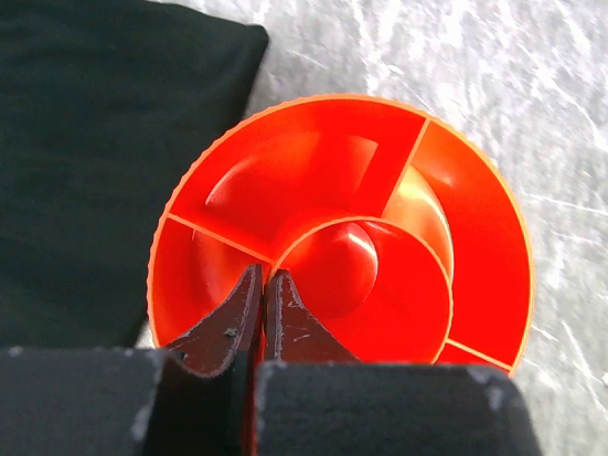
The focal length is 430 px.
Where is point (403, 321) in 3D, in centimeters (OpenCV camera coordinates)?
(4.0, 3.8, 17.4)

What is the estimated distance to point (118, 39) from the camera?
237mm

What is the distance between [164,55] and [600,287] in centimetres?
33.0

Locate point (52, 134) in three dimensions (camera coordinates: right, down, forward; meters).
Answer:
(-0.133, -0.050, 0.222)

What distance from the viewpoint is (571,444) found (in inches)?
11.77

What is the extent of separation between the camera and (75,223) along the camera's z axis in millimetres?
224

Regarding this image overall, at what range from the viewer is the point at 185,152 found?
233 mm

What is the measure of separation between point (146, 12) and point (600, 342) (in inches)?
14.43

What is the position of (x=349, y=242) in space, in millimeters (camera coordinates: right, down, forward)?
(20, 6, 190)

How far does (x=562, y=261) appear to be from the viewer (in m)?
0.309

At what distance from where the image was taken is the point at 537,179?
31.0 cm

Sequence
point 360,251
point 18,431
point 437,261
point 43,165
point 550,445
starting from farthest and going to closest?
point 550,445, point 43,165, point 360,251, point 437,261, point 18,431

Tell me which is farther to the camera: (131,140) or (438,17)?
(438,17)

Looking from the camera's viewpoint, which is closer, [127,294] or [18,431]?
[18,431]

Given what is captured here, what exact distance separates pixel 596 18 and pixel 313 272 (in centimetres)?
31.4

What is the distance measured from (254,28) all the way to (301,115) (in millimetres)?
115

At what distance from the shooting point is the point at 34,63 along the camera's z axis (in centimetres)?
22.8

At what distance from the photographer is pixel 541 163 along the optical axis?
0.311m

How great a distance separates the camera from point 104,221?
0.224m

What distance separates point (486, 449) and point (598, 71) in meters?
0.386

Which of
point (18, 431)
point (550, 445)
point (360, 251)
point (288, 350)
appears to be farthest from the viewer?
point (550, 445)

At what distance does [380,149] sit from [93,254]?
0.158m
